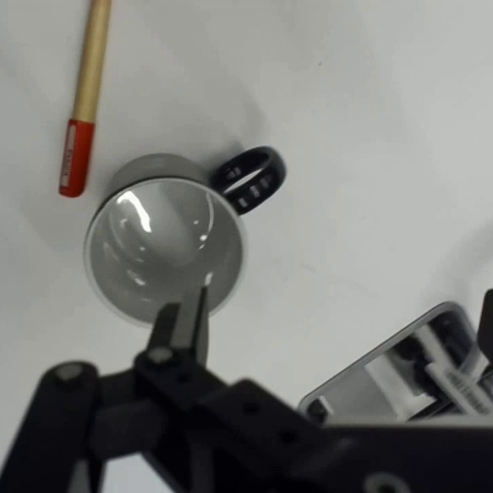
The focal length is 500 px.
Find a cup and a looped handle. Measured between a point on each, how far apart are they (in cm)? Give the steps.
Cup: pixel (165, 238), depth ≈ 33.8 cm
Looped handle: pixel (259, 161), depth ≈ 29.8 cm
Offset across the image ≈ 7.7 cm
Depth offset = 33.8 - 29.8 = 4.0 cm
Total distance = √(offset across the image² + depth offset²) = √(7.7² + 4.0²) = 8.7 cm
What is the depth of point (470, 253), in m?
0.39
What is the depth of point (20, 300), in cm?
34.1
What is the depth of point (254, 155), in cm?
30.3
